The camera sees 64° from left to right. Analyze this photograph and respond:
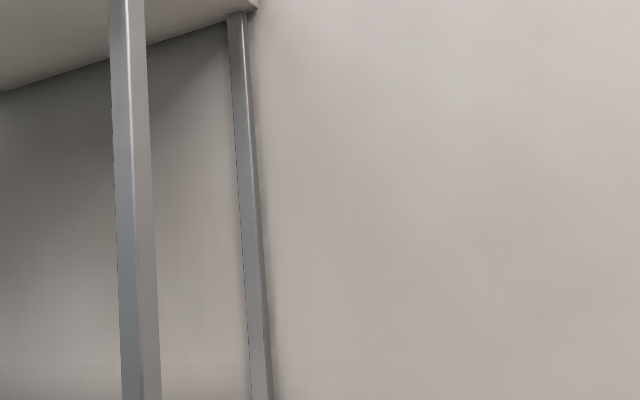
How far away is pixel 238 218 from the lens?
42.3 centimetres

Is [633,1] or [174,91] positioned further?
[174,91]

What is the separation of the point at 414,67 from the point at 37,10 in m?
0.296

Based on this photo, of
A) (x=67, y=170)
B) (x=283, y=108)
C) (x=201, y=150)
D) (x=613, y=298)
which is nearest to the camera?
(x=613, y=298)

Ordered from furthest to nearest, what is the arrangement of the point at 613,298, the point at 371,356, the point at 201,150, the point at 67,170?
the point at 67,170, the point at 201,150, the point at 371,356, the point at 613,298

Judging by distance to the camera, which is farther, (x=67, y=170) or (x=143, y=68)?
(x=67, y=170)

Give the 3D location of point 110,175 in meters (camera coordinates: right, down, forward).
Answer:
(-0.198, -0.023, 0.485)

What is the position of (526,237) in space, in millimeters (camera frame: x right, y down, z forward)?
(133, 24, 331)

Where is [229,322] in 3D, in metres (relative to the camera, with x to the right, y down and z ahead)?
(-0.074, 0.100, 0.418)

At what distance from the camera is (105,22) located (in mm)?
430

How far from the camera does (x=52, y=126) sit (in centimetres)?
52.3

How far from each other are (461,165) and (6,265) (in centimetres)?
47.0

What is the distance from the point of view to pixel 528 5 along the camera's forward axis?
1.123 feet

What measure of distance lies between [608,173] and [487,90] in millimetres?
92

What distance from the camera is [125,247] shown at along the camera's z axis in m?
0.289

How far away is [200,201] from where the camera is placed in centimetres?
44.0

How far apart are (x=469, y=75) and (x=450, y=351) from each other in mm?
189

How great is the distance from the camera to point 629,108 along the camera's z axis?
0.313 m

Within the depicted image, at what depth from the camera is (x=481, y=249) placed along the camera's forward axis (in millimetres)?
342

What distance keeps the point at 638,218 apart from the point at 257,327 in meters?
0.270

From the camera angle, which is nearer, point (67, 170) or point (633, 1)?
point (633, 1)

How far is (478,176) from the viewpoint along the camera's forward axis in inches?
13.65

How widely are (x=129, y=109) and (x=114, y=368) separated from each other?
0.275 metres
